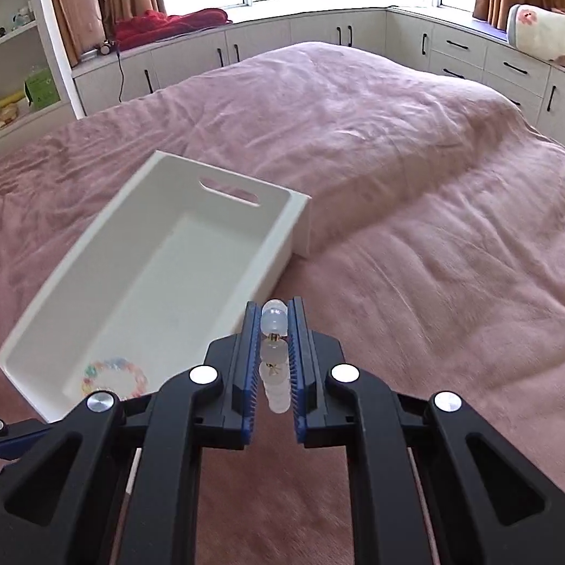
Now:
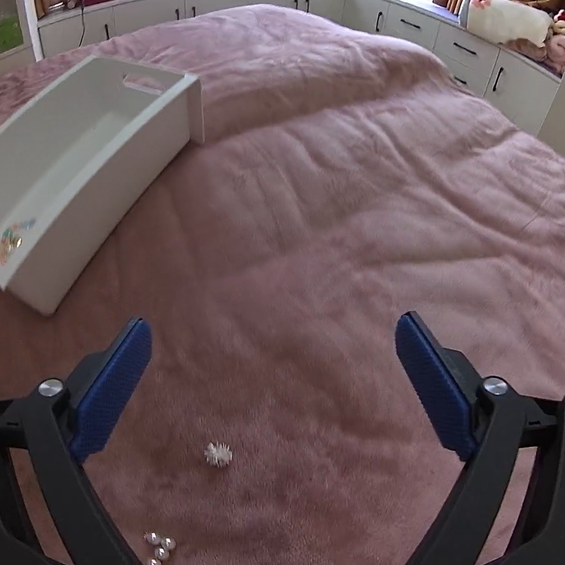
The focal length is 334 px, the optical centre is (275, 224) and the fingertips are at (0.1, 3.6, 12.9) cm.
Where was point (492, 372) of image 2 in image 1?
out of view
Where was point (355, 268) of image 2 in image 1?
[480, 395]
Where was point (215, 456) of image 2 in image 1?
out of view
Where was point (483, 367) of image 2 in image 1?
out of view
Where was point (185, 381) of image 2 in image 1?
[328, 532]
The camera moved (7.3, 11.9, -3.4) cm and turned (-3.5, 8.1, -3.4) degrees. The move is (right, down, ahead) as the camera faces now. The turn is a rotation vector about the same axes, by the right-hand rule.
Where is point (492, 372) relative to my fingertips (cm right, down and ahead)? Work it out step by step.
Same point in image 1: out of view, so can't triangulate
Depth by eye: about 24.2 cm
Right of the camera: about 20.3 cm
Down from the camera: about 13.9 cm
From the fingertips = (right, down, depth) - fingertips = (20.3, 13.9, 24.2) - (0.1, 3.6, 12.9) = (20.2, 10.3, 11.3) cm
Between the fingers? no
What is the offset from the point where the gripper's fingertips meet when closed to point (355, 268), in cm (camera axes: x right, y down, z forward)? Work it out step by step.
Same point in image 1: (480, 395)
Lens distortion: too large to triangulate
Depth by eye: about 31.8 cm
Right of the camera: about 7.8 cm
Down from the camera: about 4.3 cm
From the fingertips = (right, down, depth) - fingertips = (7.8, 4.3, 31.8) - (0.1, 3.6, 12.9) = (7.7, 0.7, 18.9) cm
Between the fingers? no
